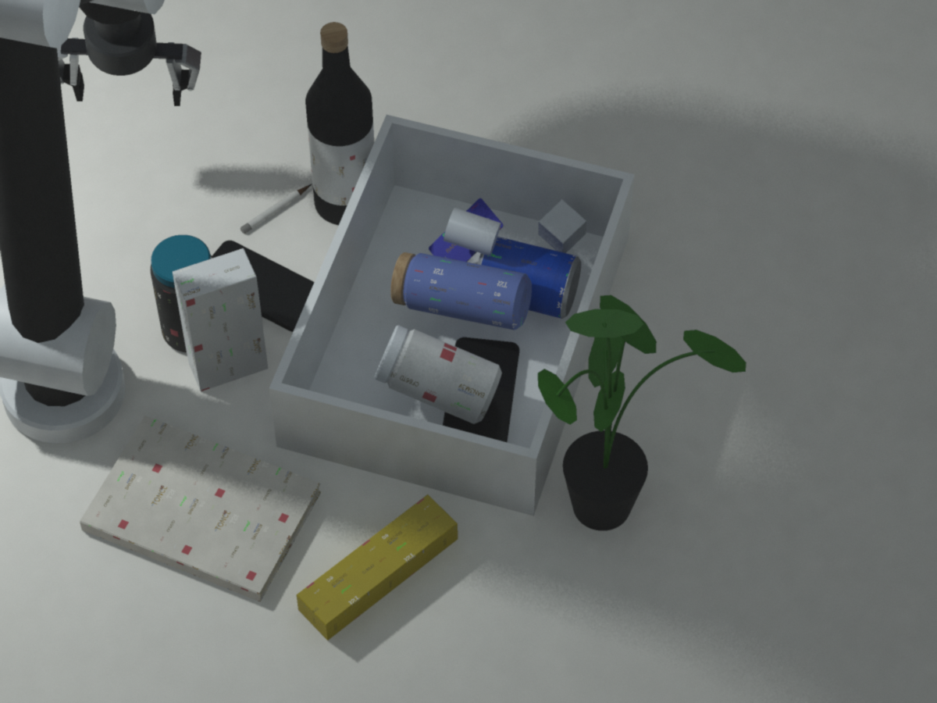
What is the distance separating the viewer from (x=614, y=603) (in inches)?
98.79

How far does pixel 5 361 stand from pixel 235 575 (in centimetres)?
34.1

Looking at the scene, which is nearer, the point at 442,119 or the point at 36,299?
the point at 36,299

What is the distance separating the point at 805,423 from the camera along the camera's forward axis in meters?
2.637

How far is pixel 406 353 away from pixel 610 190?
331mm

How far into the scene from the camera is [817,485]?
8.502ft

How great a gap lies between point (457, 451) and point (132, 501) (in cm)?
36.5

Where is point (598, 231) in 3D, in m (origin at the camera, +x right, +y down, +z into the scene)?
(0.154, -0.142, 2.775)

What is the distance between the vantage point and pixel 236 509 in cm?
255.2

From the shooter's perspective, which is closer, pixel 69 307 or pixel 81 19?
pixel 69 307

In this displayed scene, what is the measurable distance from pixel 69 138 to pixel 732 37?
2.757ft

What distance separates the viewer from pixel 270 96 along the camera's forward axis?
290.5 cm

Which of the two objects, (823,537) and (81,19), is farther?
(81,19)

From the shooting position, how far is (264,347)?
8.665 feet

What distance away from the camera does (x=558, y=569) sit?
8.307 ft

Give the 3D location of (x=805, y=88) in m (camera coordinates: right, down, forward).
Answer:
(0.419, -0.327, 2.912)

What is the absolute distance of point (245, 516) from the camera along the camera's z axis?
8.358 feet
